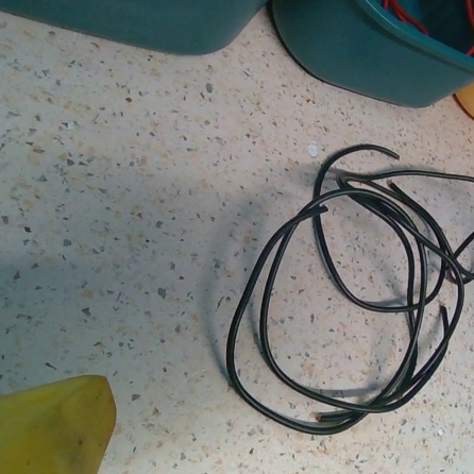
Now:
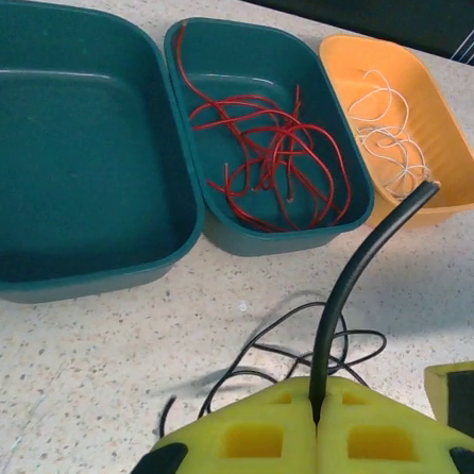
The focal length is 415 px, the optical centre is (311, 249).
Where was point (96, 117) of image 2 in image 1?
out of view
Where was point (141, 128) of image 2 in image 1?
out of view
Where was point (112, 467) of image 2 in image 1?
[79, 332]
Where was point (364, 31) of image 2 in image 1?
out of view
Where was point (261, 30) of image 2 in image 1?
out of view
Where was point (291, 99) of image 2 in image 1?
out of view
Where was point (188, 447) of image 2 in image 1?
on the gripper
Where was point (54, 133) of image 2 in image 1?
out of view
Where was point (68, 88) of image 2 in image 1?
out of view
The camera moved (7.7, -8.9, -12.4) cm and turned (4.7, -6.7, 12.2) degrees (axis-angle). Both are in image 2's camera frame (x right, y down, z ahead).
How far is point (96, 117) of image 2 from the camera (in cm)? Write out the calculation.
Match in image 1: out of view, so can't triangulate
Depth by eye ≈ 37.5 cm
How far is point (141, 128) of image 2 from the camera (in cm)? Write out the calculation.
Match in image 1: out of view, so can't triangulate
Depth by eye ≈ 38.9 cm
